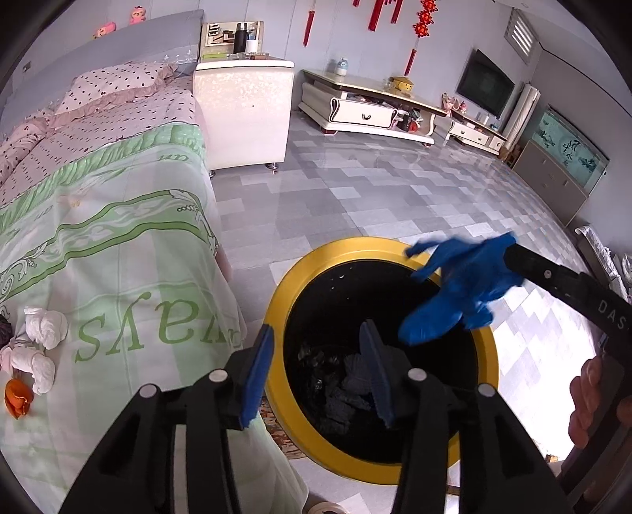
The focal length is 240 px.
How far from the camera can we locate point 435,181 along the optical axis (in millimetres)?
1604

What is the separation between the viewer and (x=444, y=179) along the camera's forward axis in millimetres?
1674

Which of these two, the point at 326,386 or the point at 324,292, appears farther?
the point at 326,386

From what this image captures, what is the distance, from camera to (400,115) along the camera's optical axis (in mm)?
1872

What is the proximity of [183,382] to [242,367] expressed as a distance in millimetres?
145

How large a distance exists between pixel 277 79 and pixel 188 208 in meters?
0.926

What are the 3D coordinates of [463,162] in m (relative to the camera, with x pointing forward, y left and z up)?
(2.208, -1.679, 1.223)

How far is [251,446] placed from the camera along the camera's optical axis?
0.172 m

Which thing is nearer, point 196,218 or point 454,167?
point 196,218

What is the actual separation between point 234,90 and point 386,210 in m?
0.946

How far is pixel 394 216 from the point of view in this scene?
3.857ft

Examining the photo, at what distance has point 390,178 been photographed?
1.437 m

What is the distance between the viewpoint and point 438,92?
2243mm

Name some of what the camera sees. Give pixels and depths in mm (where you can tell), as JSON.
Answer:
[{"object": "bed", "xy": [118, 245], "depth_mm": 238}, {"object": "glove", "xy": [454, 285]}, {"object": "low white TV cabinet", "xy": [367, 106], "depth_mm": 1566}, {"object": "bin", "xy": [488, 363], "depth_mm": 220}, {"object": "orange scrap", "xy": [17, 397]}, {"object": "white nightstand", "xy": [245, 115], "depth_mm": 913}]

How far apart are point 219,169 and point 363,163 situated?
91.0cm

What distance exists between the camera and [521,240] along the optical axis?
1.467 m

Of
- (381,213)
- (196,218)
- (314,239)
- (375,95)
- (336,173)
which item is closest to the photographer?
(196,218)

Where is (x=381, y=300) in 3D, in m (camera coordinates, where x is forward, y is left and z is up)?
(0.337, -0.093, -0.044)
